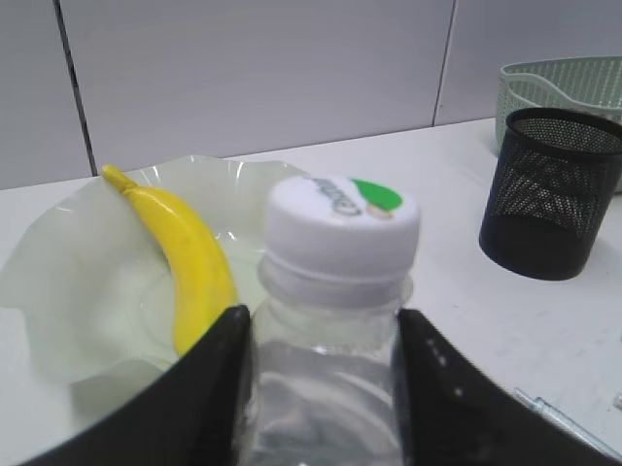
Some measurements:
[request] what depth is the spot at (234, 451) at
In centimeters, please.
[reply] roughly 10.1 cm
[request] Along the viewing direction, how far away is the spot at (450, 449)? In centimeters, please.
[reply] roughly 7.5 cm
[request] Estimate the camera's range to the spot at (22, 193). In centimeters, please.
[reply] roughly 42.4 cm
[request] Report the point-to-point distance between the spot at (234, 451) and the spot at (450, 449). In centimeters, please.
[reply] roughly 4.7 cm
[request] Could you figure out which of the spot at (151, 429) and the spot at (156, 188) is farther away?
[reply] the spot at (156, 188)
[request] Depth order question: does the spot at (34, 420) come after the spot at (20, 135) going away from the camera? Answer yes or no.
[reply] no
